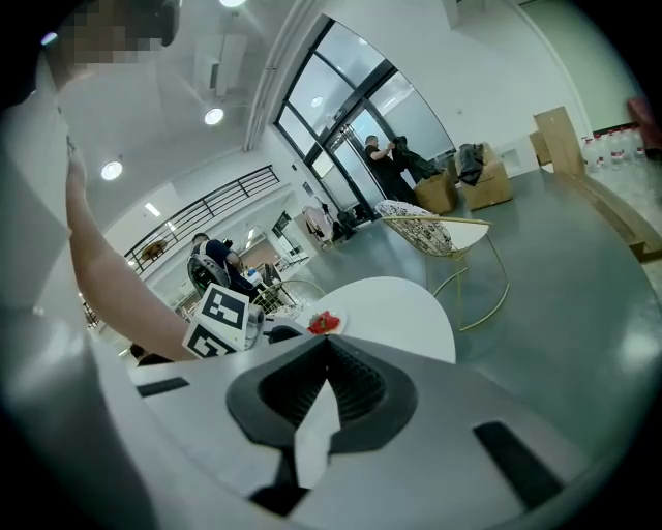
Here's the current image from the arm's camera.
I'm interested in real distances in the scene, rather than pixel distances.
Question: dist pixel (336, 259) to pixel (290, 180)? Reply in plain English.
Answer: Measured point to point, pixel (336, 259) and pixel (290, 180) are 3.18 m apart.

Question: Nearer to camera: pixel (323, 179), or pixel (344, 262)? Reply in plain English.
Answer: Of pixel (344, 262) and pixel (323, 179), the one nearer the lens is pixel (344, 262).

Question: Need to know if pixel (262, 241) is further from the camera than pixel (263, 179).
Answer: yes

Question: Okay, how far behind pixel (336, 259) does pixel (290, 180) sit? Reply in plain English.
Answer: Pixel (290, 180) is more remote from the camera than pixel (336, 259) by 1.28 m.

Question: depth from camera for pixel (301, 257)
Reply in plain English.
Answer: Looking through the camera, pixel (301, 257) is about 5.41 m away.

